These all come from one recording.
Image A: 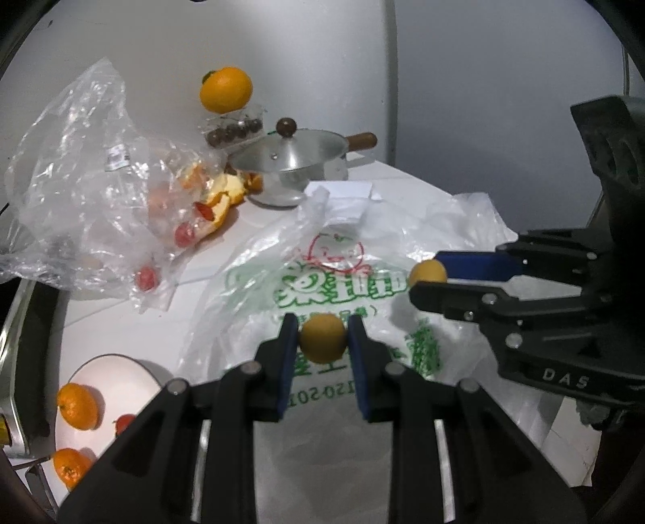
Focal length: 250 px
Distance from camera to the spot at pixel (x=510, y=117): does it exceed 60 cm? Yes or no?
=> no
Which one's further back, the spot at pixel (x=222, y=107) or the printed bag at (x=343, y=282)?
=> The spot at pixel (x=222, y=107) is farther.
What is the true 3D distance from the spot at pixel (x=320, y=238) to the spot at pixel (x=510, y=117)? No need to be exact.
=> I'd say 42 cm.
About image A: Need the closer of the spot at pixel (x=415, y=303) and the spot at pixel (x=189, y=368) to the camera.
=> The nearer one is the spot at pixel (x=415, y=303).
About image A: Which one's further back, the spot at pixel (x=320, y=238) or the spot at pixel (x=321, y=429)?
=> I think the spot at pixel (x=320, y=238).
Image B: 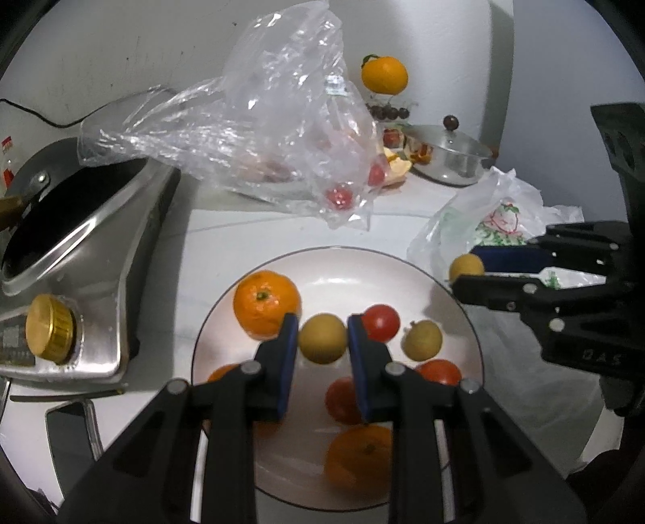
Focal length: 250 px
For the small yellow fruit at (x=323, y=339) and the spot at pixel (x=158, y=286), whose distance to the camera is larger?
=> I'd go with the spot at pixel (x=158, y=286).
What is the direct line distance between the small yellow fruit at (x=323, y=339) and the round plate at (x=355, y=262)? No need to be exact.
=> Just about 9 cm.
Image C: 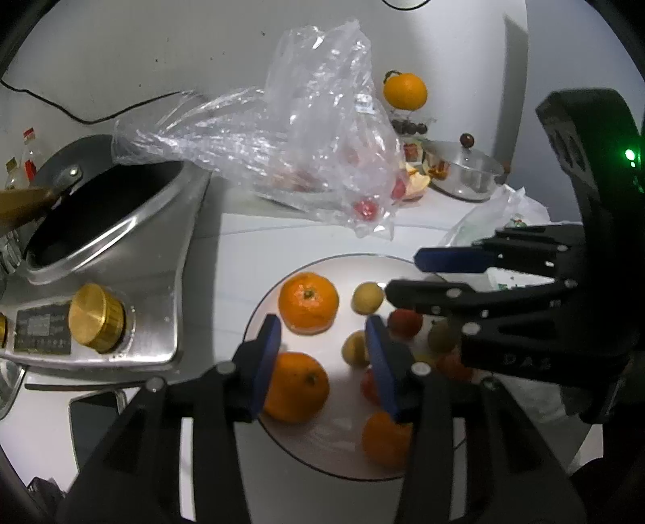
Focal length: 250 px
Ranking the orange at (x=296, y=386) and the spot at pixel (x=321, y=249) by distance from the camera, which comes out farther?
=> The spot at pixel (x=321, y=249) is farther.
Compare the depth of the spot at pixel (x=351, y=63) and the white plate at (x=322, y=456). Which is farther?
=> The spot at pixel (x=351, y=63), it's more distant.
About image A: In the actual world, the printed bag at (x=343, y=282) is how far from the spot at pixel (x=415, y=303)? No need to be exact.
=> Looks like 10 cm.
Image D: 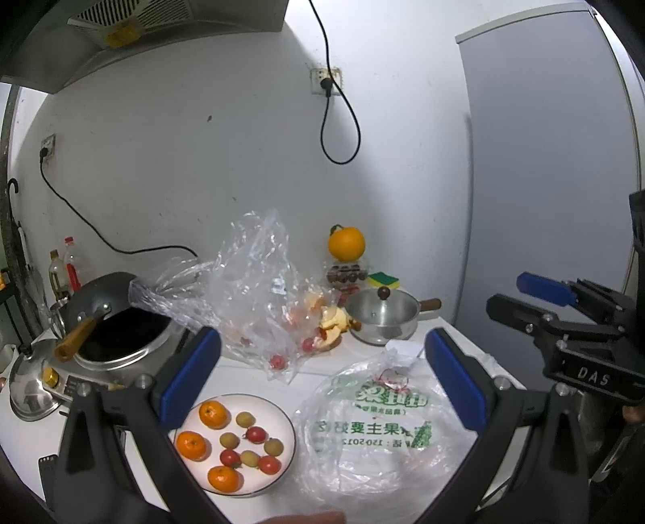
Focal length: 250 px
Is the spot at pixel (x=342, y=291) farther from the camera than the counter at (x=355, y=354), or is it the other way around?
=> Probably the spot at pixel (x=342, y=291).
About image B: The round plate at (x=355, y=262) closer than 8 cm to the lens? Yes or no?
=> no
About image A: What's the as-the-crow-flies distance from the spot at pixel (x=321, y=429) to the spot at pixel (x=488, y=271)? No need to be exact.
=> My estimate is 15 cm.
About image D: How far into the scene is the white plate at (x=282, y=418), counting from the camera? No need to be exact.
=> Looks like 30 cm.
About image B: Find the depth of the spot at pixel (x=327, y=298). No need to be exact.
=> The camera is 19 cm from the spot at pixel (x=327, y=298).
